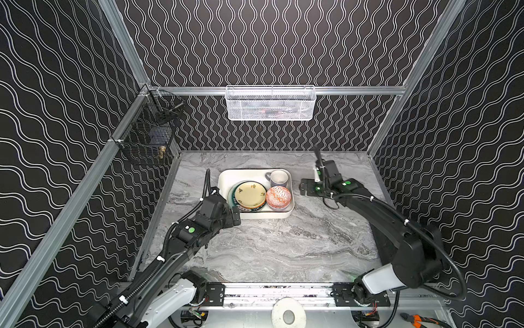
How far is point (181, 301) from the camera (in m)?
0.590
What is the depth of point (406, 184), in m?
0.956
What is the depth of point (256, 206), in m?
0.945
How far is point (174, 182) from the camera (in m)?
1.087
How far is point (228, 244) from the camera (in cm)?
88.4
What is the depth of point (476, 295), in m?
0.628
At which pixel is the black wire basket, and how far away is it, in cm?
(146, 139), 95.6 cm
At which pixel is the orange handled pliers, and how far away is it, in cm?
(416, 320), 70.1 cm
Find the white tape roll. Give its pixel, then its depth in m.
(280, 305), 0.734 m
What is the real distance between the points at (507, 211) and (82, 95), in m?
1.236
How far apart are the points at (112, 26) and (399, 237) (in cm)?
112.6
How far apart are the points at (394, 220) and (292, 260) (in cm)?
47.7
